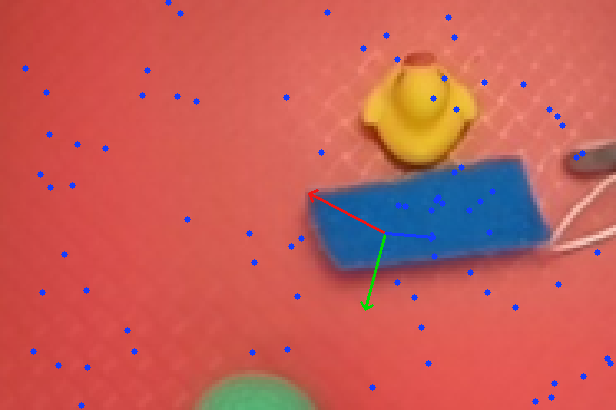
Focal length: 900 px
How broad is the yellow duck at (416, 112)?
3.1 centimeters.
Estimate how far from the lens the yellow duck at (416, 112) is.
28.6 centimeters.
